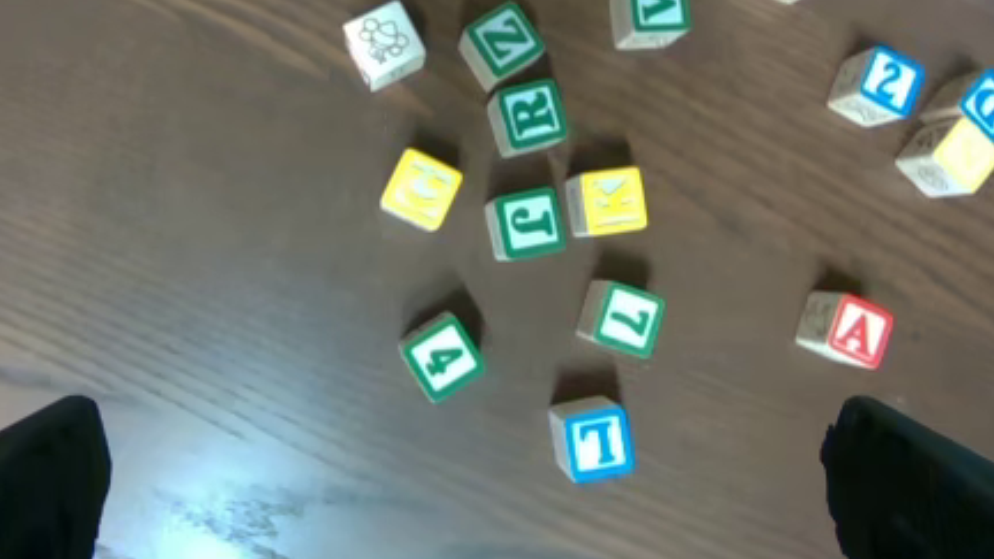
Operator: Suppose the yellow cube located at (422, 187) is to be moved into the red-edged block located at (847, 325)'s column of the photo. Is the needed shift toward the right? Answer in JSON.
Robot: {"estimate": "yes"}
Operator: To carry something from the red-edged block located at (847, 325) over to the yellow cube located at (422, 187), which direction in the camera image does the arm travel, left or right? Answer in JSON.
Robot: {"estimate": "left"}
